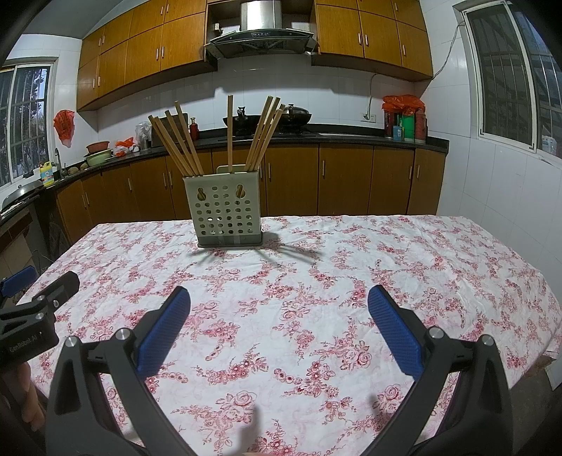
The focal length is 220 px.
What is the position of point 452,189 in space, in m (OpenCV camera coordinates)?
(1.486, -0.341, 1.394)

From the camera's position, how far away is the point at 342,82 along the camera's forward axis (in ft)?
5.49

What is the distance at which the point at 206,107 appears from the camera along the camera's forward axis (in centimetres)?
177.3

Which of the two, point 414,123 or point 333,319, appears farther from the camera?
point 414,123

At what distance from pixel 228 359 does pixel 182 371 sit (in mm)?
55

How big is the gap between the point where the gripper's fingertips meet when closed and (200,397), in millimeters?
155

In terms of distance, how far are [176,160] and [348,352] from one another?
38.1cm

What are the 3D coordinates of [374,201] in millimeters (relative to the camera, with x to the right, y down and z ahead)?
(768, -217, 1610)

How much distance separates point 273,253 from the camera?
39.4 cm

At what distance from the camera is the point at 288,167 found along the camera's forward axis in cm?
149.5

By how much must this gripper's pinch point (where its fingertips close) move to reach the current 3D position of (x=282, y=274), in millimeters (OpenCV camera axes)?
(4, 36, 210)

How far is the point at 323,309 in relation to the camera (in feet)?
0.88

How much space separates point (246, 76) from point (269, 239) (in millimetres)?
1921

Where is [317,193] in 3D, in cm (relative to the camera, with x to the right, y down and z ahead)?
(28.5, -26.4, 158.1)

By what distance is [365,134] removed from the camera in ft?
6.18

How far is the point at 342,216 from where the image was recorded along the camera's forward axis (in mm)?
534

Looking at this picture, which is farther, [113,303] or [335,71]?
[335,71]

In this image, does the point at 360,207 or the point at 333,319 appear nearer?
the point at 333,319

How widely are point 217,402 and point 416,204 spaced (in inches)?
77.47

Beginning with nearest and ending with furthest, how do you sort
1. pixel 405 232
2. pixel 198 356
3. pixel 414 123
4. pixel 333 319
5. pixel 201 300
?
pixel 198 356 < pixel 333 319 < pixel 201 300 < pixel 405 232 < pixel 414 123

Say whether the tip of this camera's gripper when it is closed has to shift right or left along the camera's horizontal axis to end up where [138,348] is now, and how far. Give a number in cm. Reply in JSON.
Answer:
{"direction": "left", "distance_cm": 5.3}

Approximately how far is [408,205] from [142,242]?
187.6 cm

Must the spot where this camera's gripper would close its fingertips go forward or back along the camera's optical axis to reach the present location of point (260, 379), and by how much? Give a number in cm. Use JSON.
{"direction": "forward", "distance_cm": 5.1}

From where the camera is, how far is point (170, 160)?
144.0 centimetres

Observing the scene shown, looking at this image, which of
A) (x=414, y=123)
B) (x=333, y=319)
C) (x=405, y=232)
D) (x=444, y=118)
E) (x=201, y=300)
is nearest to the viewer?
(x=333, y=319)

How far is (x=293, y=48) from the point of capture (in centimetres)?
142.1

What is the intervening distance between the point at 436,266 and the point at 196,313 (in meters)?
0.41
